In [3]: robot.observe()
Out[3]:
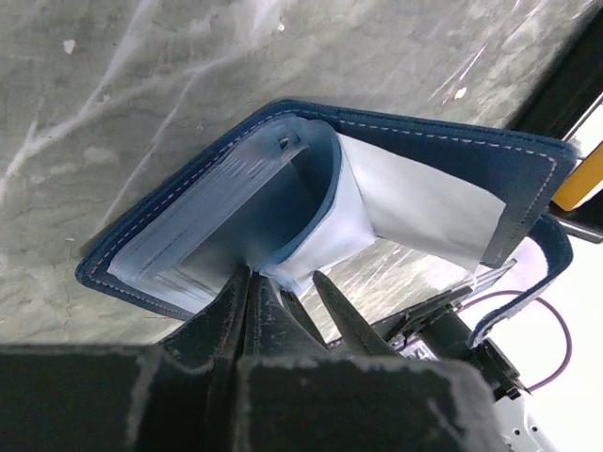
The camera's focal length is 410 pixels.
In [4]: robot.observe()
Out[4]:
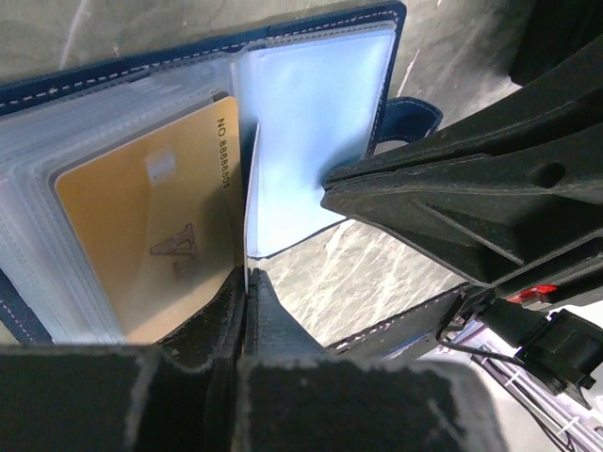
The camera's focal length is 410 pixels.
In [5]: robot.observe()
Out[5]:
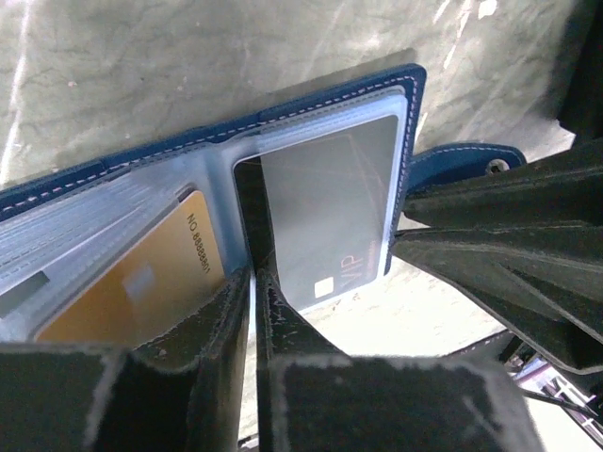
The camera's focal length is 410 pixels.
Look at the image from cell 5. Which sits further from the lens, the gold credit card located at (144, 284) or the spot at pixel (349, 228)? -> The spot at pixel (349, 228), by depth.
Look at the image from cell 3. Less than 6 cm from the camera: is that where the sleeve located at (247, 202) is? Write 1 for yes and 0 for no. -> 0
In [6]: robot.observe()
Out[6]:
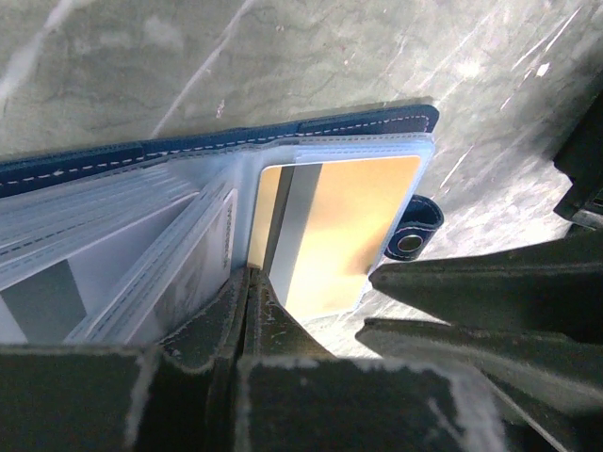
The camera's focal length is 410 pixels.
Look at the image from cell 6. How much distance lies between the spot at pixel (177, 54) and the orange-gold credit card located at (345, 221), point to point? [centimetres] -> They're about 8.1 cm apart.
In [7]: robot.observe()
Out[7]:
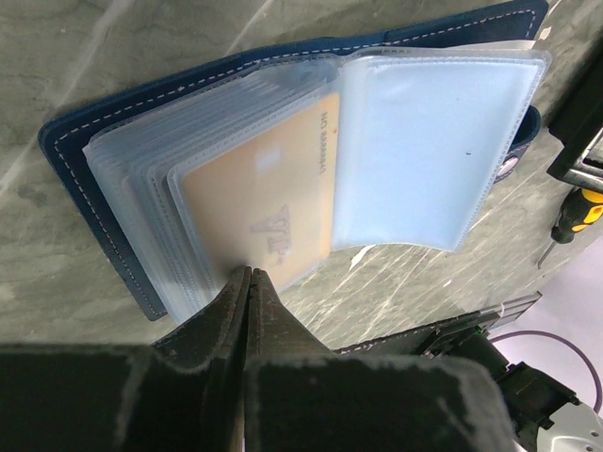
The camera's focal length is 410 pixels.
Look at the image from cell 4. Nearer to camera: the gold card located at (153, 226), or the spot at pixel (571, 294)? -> It's the gold card located at (153, 226).
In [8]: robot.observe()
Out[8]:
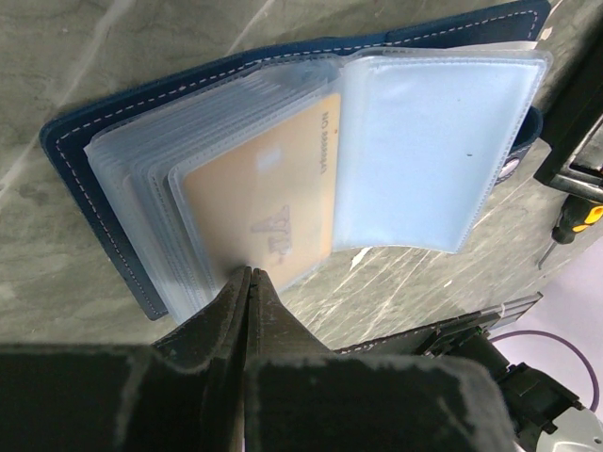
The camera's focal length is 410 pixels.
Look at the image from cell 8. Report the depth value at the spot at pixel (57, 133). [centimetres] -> 9.8 cm from the camera.
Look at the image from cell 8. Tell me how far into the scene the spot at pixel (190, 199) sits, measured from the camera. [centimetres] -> It's roughly 10.6 cm from the lens.
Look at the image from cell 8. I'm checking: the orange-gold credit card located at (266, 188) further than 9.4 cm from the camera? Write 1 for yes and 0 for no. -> 1
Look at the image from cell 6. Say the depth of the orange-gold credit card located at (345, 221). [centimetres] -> The depth is 14.5 cm.
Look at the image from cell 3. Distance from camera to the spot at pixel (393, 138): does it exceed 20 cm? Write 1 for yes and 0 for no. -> 0
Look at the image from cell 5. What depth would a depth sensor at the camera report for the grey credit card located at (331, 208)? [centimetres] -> Approximately 14.8 cm.
